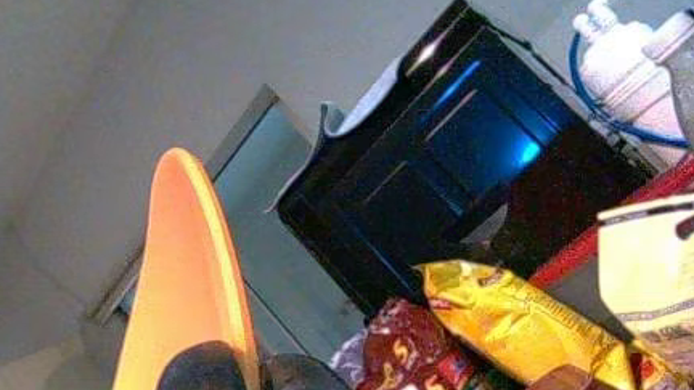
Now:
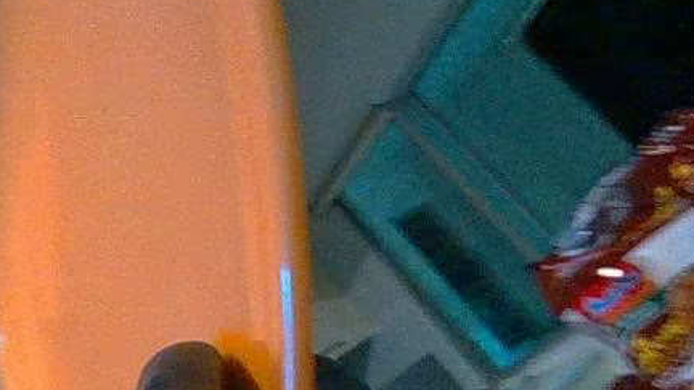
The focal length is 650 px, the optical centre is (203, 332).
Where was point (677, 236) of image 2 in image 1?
out of view
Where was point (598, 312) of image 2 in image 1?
out of view
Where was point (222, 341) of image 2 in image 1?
moved
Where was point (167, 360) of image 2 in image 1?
on the gripper
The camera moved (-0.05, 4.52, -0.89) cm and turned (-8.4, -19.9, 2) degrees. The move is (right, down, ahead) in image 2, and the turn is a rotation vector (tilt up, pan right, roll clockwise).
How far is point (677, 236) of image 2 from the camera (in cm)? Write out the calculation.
In image 1: out of view, so can't triangulate
Estimated depth: about 44.0 cm
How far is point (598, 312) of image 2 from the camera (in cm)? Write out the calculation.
In image 1: out of view, so can't triangulate
Estimated depth: about 51.7 cm
